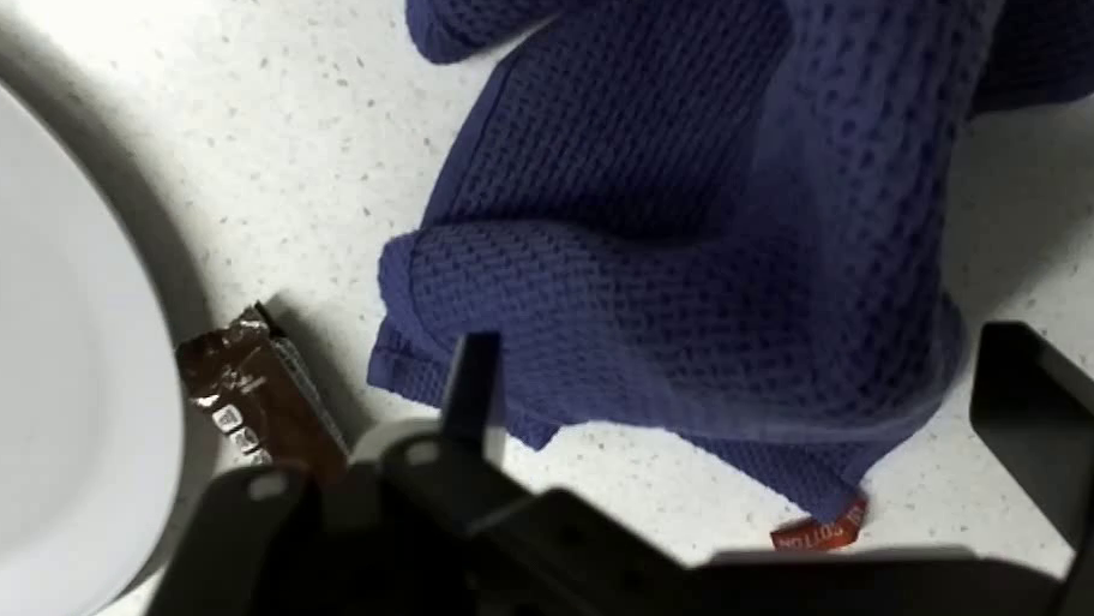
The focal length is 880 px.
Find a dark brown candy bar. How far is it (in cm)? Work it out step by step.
Pixel: (250, 388)
Endpoints: (221, 432), (311, 383)
Span in the image = √((311 − 221)² + (432 − 383)²) = 102 px
Real span ≈ 3.0 cm
Depth = focal length × real span ÷ span in the image = 880 × 3.0 ÷ 102 = 25.9 cm
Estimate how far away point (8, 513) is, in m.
0.32
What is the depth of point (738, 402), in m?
0.17
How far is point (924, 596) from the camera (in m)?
0.09
